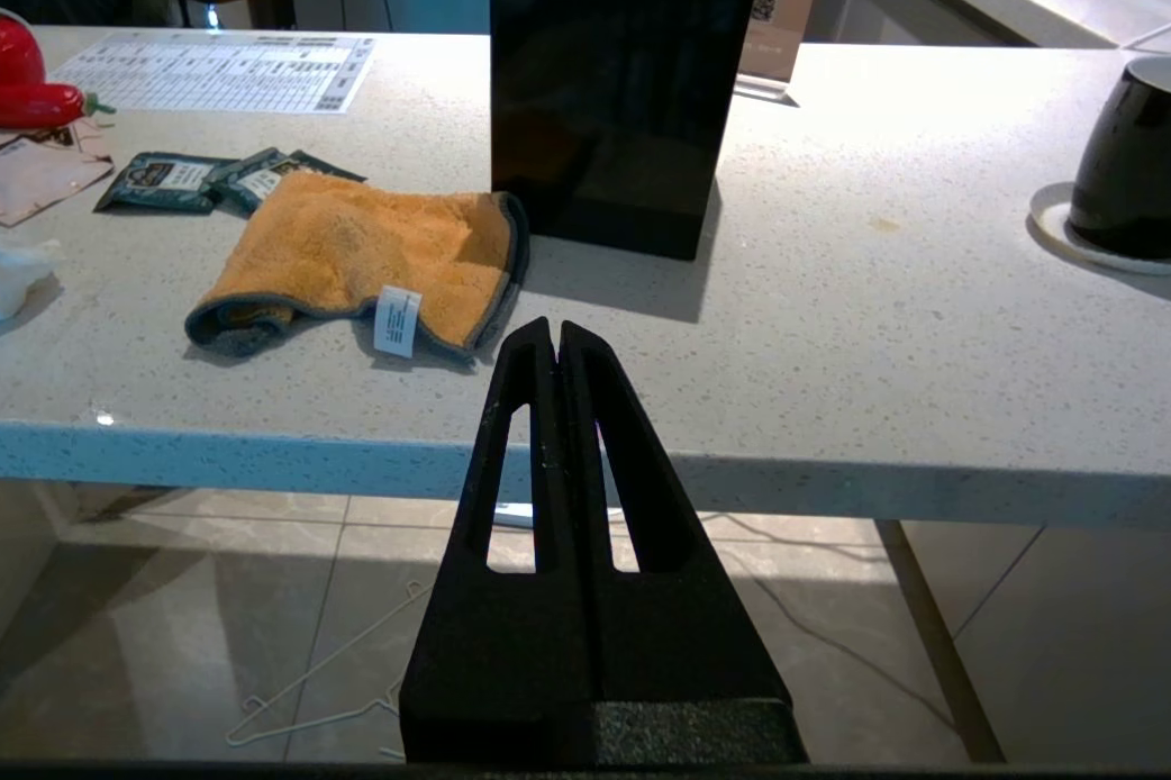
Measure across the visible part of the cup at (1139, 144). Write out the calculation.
Actual size ≈ 11.6 cm
Opposite edges: (1139, 57), (1139, 257)
Size in the image = 257 − 57 = 200 px
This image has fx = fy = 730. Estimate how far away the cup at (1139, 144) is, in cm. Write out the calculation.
Depth = focal length × actual size / size in the image = 730 × 11.6 / 200 = 42.3 cm
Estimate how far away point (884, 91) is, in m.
0.636
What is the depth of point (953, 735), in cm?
111.3
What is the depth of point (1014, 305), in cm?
40.7
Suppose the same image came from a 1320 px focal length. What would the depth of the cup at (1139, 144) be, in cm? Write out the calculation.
Depth = focal length × actual size / size in the image = 1320 × 11.6 / 200 = 76.6 cm
